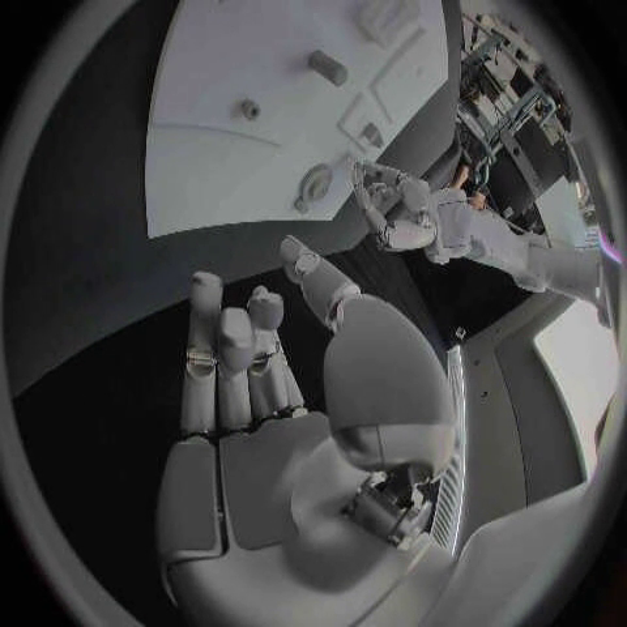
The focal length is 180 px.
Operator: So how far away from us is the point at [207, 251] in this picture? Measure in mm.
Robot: Roughly 241 mm from the viewpoint.
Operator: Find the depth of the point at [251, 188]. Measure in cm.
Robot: Around 20.0 cm.
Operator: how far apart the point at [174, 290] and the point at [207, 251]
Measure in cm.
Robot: The distance is about 8.4 cm.
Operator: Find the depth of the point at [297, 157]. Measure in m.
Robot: I'd estimate 0.200 m.
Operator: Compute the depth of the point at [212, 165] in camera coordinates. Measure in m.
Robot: About 0.139 m.
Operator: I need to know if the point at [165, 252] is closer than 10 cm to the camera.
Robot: Nope.
